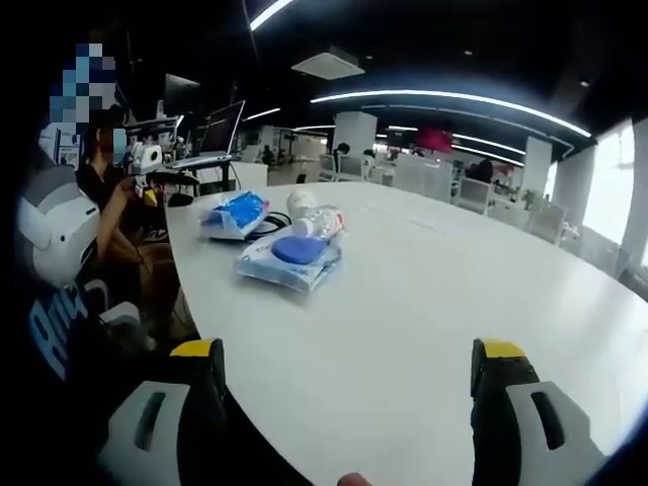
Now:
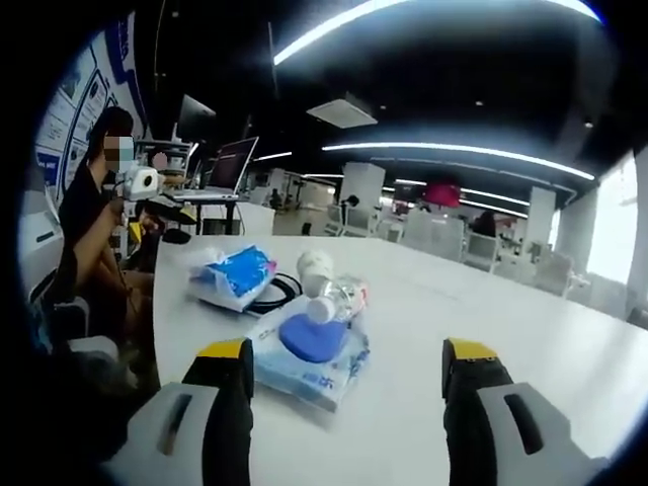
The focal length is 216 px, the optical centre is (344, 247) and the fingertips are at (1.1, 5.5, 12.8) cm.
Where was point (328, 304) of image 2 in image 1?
[307, 223]
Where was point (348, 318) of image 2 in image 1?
[327, 237]
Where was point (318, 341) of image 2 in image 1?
[301, 251]
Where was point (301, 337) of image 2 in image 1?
[287, 248]
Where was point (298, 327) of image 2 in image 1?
[286, 243]
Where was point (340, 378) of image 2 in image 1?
[314, 269]
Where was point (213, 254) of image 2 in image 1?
[218, 199]
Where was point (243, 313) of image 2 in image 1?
[245, 241]
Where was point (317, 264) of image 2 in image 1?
[302, 199]
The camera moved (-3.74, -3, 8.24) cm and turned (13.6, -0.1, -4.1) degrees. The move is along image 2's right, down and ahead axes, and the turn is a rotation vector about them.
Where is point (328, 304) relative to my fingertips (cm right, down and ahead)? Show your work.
In image 1: (307, 223)
Lens distortion: too large to triangulate
Estimated depth ≈ 24.6 cm
Right of the camera ≈ -1.9 cm
Down from the camera ≈ 6.8 cm
From the fingertips = (right, down, depth) - fingertips = (-1.9, 6.8, 24.6) - (1.1, 5.5, 12.8) = (-3.0, 1.3, 11.8) cm
Would closing now pinch that exact spot? no
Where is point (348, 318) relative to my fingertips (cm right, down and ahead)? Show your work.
In image 1: (327, 237)
Lens distortion: too large to triangulate
Estimated depth ≈ 29.2 cm
Right of the camera ≈ 0.6 cm
Down from the camera ≈ 10.1 cm
From the fingertips = (right, down, depth) - fingertips = (0.6, 10.1, 29.2) - (1.1, 5.5, 12.8) = (-0.5, 4.6, 16.4) cm
Would closing now pinch that exact spot? no
